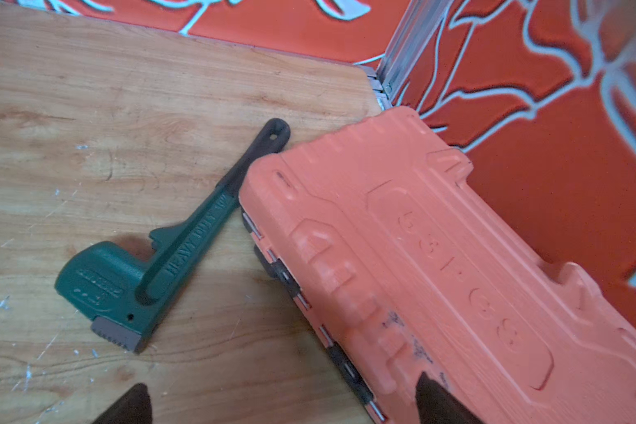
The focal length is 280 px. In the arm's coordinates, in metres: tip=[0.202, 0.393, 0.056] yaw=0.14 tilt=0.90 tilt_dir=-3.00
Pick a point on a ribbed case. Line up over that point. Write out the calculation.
Ribbed case: pixel (453, 276)
Spot straight below the gripper: (507, 226)
Error right in the picture ≈ -0.002 m
Error up in the picture ≈ -0.012 m
Picture right, in the arm's axes = (cos(yaw), sin(yaw)) = (cos(0.14), sin(0.14)) = (0.990, 0.140)
Picture up, in the arm's axes = (-sin(yaw), cos(yaw)) = (-0.140, 0.990)
Move = error right * picture right + error up * picture up = -0.002 * (0.990, 0.140) + (-0.012) * (-0.140, 0.990) = (0.000, -0.012) m
Target = tip + move = (0.202, 0.393) + (0.000, -0.012) = (0.202, 0.381) m
Distance to move = sqrt(0.000^2 + (-0.012)^2) = 0.012 m
Lined up to begin with (within 0.02 m)? 0.012 < 0.02, so yes
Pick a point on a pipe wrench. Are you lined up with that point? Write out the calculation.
Pipe wrench: pixel (137, 271)
Spot straight below the gripper: (507, 226)
Error right in the picture ≈ -0.115 m
Error up in the picture ≈ -0.003 m
Picture right, in the arm's axes = (cos(yaw), sin(yaw)) = (cos(0.14), sin(0.14)) = (0.990, 0.140)
Picture up, in the arm's axes = (-sin(yaw), cos(yaw)) = (-0.140, 0.990)
Move = error right * picture right + error up * picture up = -0.115 * (0.990, 0.140) + (-0.003) * (-0.140, 0.990) = (-0.113, -0.019) m
Target = tip + move = (0.202, 0.393) + (-0.113, -0.019) = (0.089, 0.374) m
Distance to move = sqrt((-0.113)^2 + (-0.019)^2) = 0.115 m
Lined up (within 0.02 m)? 0.115 >= 0.02, so no
